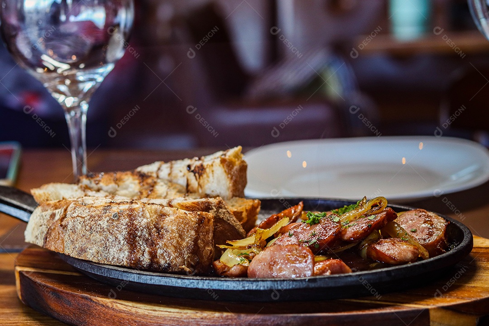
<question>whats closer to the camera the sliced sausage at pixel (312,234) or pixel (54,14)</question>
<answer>the sliced sausage at pixel (312,234)</answer>
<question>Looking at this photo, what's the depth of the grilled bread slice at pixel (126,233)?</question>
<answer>474 millimetres</answer>
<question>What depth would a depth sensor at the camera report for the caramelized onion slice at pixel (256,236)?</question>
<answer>500 millimetres</answer>
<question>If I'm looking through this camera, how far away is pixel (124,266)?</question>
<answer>473 millimetres</answer>
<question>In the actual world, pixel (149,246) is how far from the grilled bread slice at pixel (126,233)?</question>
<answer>16 millimetres</answer>
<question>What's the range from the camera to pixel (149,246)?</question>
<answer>472 millimetres</answer>
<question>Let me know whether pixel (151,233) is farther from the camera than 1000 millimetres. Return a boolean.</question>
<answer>false</answer>
